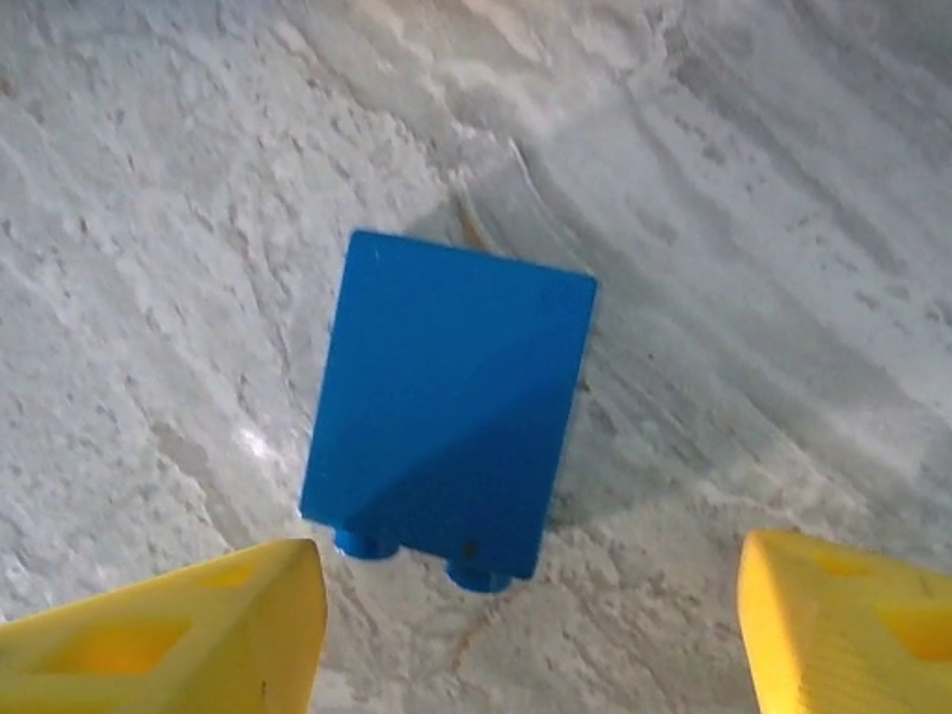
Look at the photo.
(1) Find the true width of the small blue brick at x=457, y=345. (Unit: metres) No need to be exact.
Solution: 0.03 m
